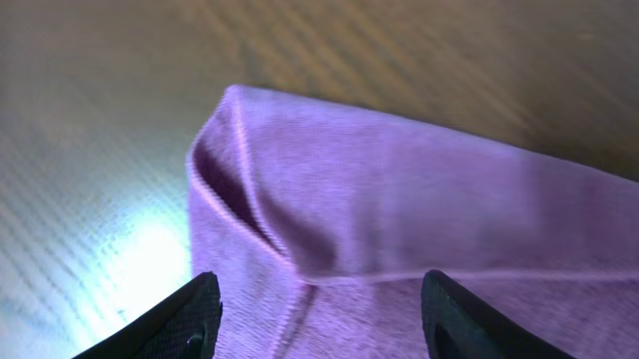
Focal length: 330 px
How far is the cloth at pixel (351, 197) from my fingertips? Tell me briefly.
3.6 inches away.
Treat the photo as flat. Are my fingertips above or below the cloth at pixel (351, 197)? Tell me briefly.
In the photo, the fingertips are below the cloth at pixel (351, 197).
